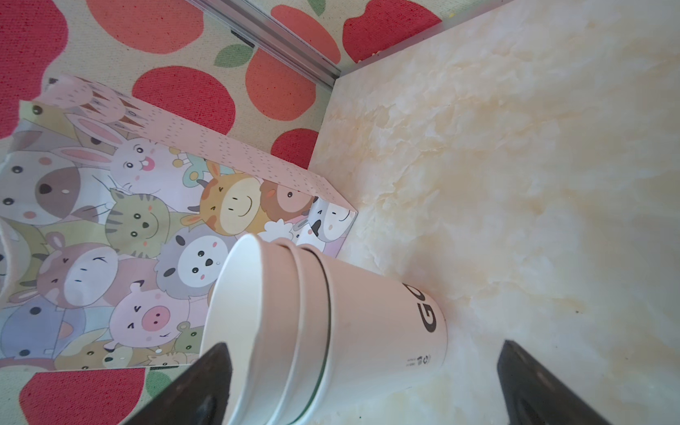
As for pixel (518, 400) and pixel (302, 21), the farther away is pixel (302, 21).
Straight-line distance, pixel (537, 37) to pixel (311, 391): 262 mm.
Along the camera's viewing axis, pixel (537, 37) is 189 mm out.
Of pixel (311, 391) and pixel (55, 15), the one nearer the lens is pixel (311, 391).
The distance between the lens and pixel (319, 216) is 303 mm.
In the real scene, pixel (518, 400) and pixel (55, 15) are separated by 557 mm, point to point.
